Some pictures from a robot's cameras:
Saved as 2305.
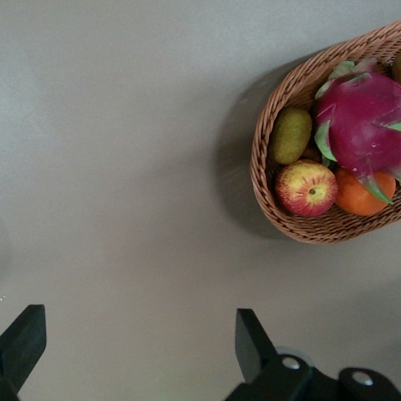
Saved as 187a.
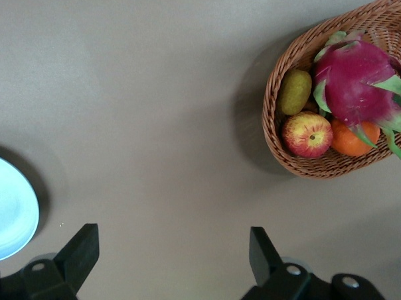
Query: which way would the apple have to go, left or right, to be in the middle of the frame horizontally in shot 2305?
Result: Left
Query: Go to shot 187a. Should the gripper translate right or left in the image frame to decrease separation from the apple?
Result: Right
